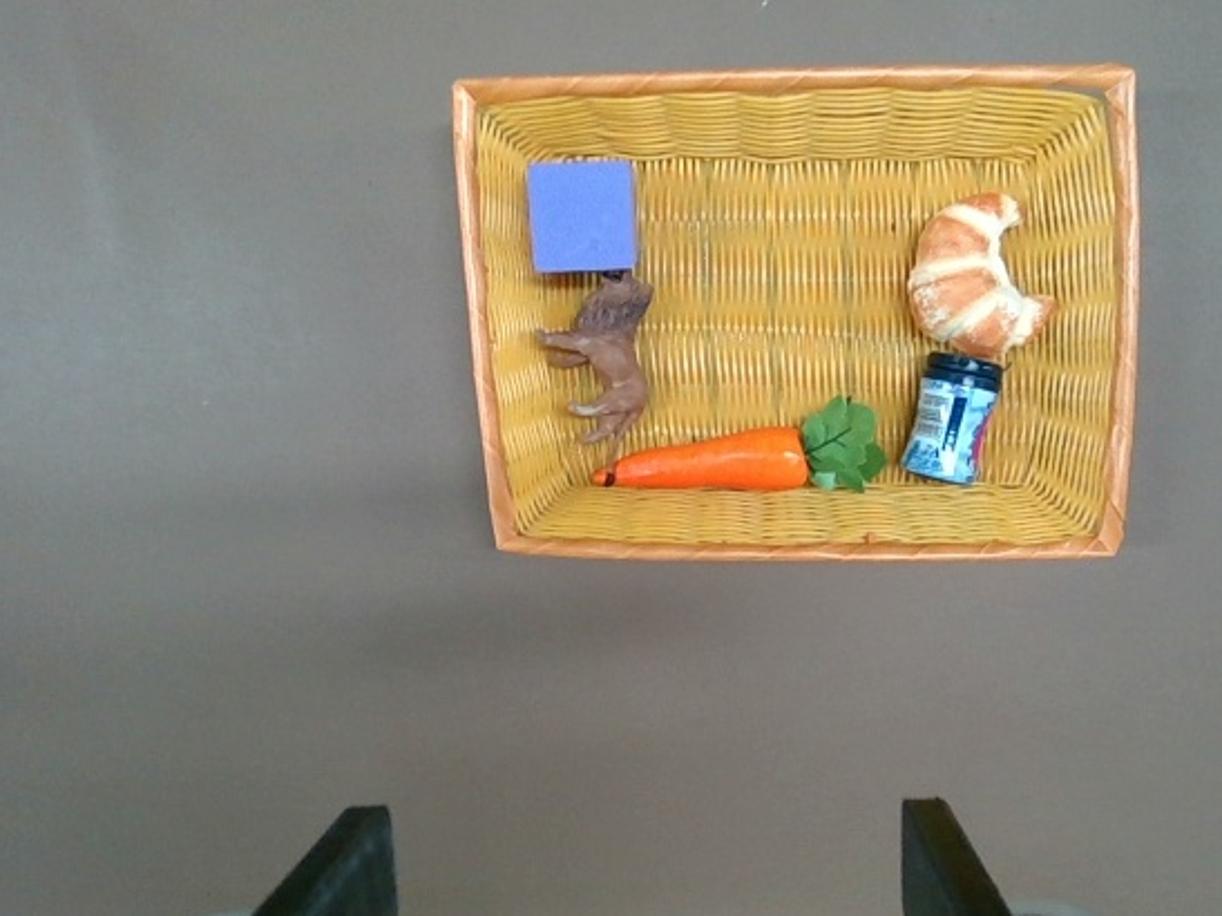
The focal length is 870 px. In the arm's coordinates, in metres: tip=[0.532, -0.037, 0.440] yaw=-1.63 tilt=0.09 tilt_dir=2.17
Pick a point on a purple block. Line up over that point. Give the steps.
Purple block: at (581, 199)
Going straight down, the gripper lands at: (728, 485)
Offset right in the image ~ -0.082 m
Offset up in the image ~ 0.173 m
Image right, in the arm's axes = (cos(yaw), sin(yaw)) = (cos(-1.63), sin(-1.63)) = (-0.059, -0.998)
Image up, in the arm's axes = (-sin(yaw), cos(yaw)) = (0.998, -0.059)
Move = offset right * image right + offset up * image up = -0.082 * (-0.059, -0.998) + 0.173 * (0.998, -0.059) = (0.177, 0.072) m
Target = tip + move = (0.532, -0.037) + (0.177, 0.072) = (0.709, 0.035) m
Distance to move = sqrt(0.177**2 + 0.072**2) = 0.191 m
Lined up already (within 0.02 m)? 0.191 >= 0.02, so no
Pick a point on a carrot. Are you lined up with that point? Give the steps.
Carrot: at (829, 452)
Going straight down, the gripper lands at: (728, 485)
Offset right in the image ~ 0.065 m
Offset up in the image ~ 0.023 m
Image right, in the arm's axes = (cos(yaw), sin(yaw)) = (cos(-1.63), sin(-1.63)) = (-0.059, -0.998)
Image up, in the arm's axes = (-sin(yaw), cos(yaw)) = (0.998, -0.059)
Move = offset right * image right + offset up * image up = 0.065 * (-0.059, -0.998) + 0.023 * (0.998, -0.059) = (0.019, -0.066) m
Target = tip + move = (0.532, -0.037) + (0.019, -0.066) = (0.551, -0.103) m
Distance to move = sqrt(0.019**2 + (-0.066)**2) = 0.069 m
Lined up (within 0.02 m)? 0.069 >= 0.02, so no
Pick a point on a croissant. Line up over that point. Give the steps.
Croissant: at (963, 296)
Going straight down, the gripper lands at: (728, 485)
Offset right in the image ~ 0.143 m
Offset up in the image ~ 0.119 m
Image right, in the arm's axes = (cos(yaw), sin(yaw)) = (cos(-1.63), sin(-1.63)) = (-0.059, -0.998)
Image up, in the arm's axes = (-sin(yaw), cos(yaw)) = (0.998, -0.059)
Move = offset right * image right + offset up * image up = 0.143 * (-0.059, -0.998) + 0.119 * (0.998, -0.059) = (0.110, -0.150) m
Target = tip + move = (0.532, -0.037) + (0.110, -0.150) = (0.642, -0.187) m
Distance to move = sqrt(0.110**2 + (-0.150)**2) = 0.186 m
Lined up already (within 0.02 m)? 0.186 >= 0.02, so no
